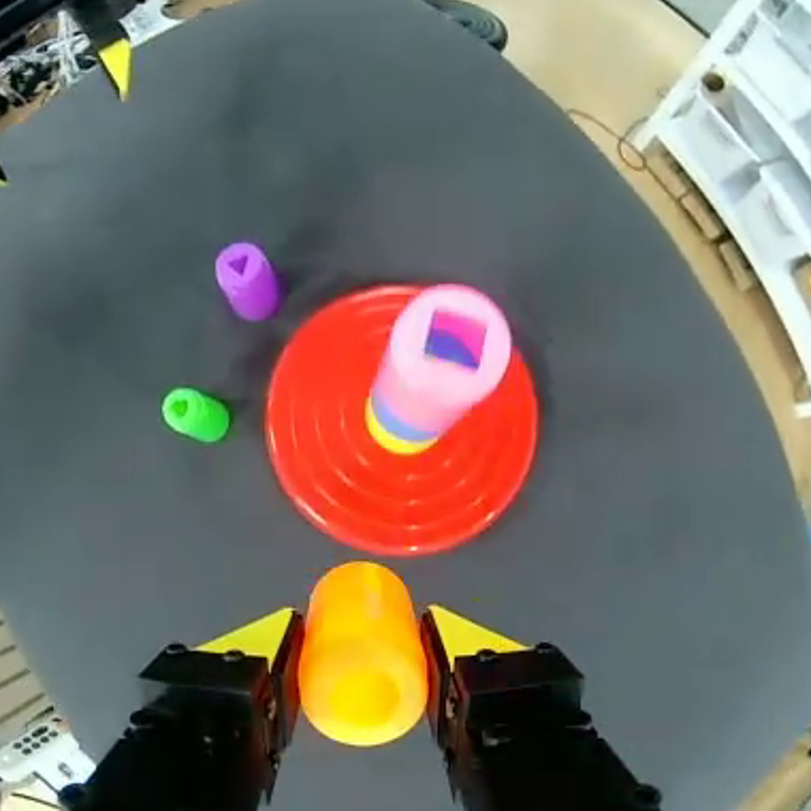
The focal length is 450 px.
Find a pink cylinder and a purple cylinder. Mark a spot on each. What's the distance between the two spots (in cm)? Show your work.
Pink cylinder: pixel (449, 353), depth ≈ 12.4 cm
Purple cylinder: pixel (244, 274), depth ≈ 23.9 cm
Gap across the image ≈ 12.3 cm
Depth gap = 23.9 - 12.4 = 11.5 cm
Straight-line distance = √(gap across the image² + depth gap²) = √(12.3² + 11.5²) = 16.8 cm
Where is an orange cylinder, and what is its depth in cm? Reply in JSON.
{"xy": [363, 666], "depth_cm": 8.4}
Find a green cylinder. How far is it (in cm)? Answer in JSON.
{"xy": [193, 412], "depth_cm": 23.2}
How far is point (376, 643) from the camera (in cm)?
8.9
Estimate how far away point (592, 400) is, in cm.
28.9
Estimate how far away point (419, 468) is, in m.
0.259
